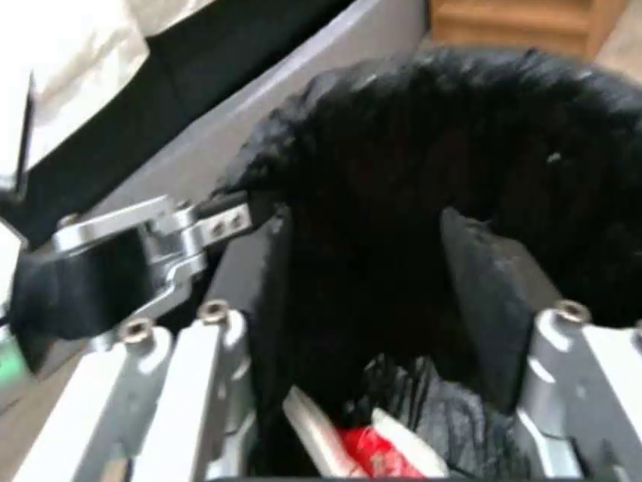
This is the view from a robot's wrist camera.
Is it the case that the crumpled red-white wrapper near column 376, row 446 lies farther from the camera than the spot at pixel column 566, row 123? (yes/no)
yes
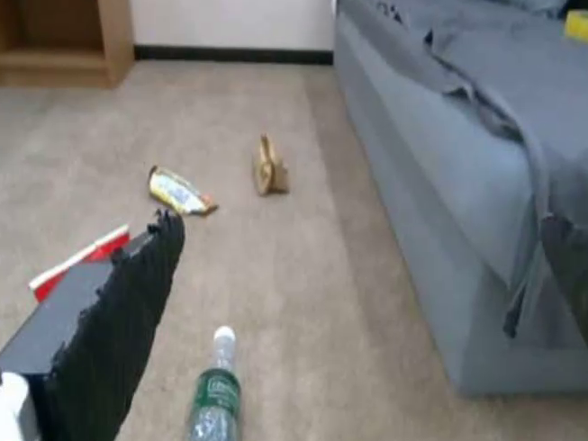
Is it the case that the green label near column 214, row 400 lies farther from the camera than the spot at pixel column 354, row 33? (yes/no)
no
